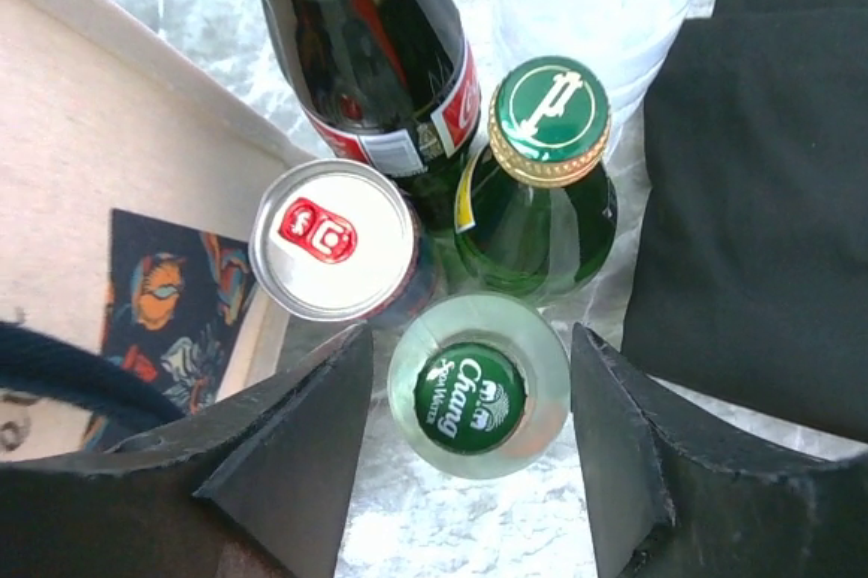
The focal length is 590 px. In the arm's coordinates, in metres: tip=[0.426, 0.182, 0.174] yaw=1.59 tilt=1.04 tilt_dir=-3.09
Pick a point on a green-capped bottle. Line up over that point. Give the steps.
Green-capped bottle: pixel (480, 377)
Spot straight below the gripper: (468, 342)
Offset right in the image: about 0.004 m
Offset up in the image: about -0.009 m
Image right, in the arm's axes = (cos(yaw), sin(yaw)) = (cos(1.59), sin(1.59)) = (-0.019, 1.000)
Image up, in the arm's axes = (-sin(yaw), cos(yaw)) = (-1.000, -0.019)
Move = offset right * image right + offset up * image up = 0.004 * (-0.019, 1.000) + (-0.009) * (-1.000, -0.019) = (0.009, 0.004) m
Goal = tip + move = (0.426, 0.182) + (0.009, 0.004) = (0.435, 0.186) m
Distance to move = sqrt(0.009^2 + 0.004^2) = 0.010 m
Lined up already (within 0.02 m)? 0.010 < 0.02, so yes
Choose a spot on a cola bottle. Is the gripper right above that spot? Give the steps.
Cola bottle: pixel (374, 54)
Spot straight below the gripper: (468, 342)
Offset right in the image: about -0.023 m
Offset up in the image: about 0.071 m
Image right, in the arm's axes = (cos(yaw), sin(yaw)) = (cos(1.59), sin(1.59)) = (-0.019, 1.000)
Image up, in the arm's axes = (-sin(yaw), cos(yaw)) = (-1.000, -0.019)
Move = offset right * image right + offset up * image up = -0.023 * (-0.019, 1.000) + 0.071 * (-1.000, -0.019) = (-0.071, -0.024) m
Goal = tip + move = (0.426, 0.182) + (-0.071, -0.024) = (0.355, 0.158) m
Distance to move = sqrt((-0.071)^2 + (-0.024)^2) = 0.075 m
Lined up (within 0.02 m)? 0.075 >= 0.02, so no
